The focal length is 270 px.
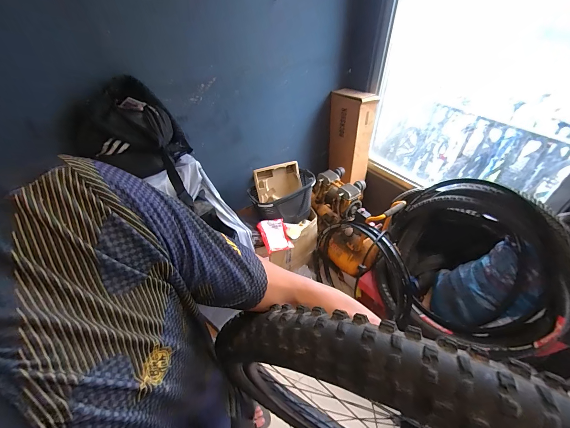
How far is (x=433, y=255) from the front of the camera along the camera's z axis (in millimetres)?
1419

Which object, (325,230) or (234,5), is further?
(325,230)

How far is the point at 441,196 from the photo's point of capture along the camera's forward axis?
3.907ft

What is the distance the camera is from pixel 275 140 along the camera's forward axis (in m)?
1.524

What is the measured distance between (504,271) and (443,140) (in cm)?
140.8

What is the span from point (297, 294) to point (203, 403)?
0.173m

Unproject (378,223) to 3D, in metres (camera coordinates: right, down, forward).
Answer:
(0.524, 0.052, 1.488)

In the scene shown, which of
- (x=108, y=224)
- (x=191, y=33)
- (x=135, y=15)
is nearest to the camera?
(x=108, y=224)

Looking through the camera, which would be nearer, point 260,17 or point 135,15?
point 135,15

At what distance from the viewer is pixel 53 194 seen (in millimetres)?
188

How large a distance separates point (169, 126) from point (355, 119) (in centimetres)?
100.5

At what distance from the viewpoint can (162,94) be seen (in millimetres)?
1053

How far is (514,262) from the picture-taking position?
39.04 inches

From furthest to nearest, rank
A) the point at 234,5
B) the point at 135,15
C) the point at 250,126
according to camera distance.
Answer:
the point at 250,126
the point at 234,5
the point at 135,15

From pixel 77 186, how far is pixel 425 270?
5.128ft

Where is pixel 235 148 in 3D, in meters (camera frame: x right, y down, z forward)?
(-0.245, -0.325, 1.359)

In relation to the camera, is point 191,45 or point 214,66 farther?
point 214,66

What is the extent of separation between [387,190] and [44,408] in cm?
181.8

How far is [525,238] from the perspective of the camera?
953 millimetres

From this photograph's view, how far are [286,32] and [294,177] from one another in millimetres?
660

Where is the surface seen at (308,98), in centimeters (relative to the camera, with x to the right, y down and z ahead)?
(13.7, -66.6, 155.2)

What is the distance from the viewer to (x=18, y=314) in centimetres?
15.4

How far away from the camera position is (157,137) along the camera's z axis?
944mm
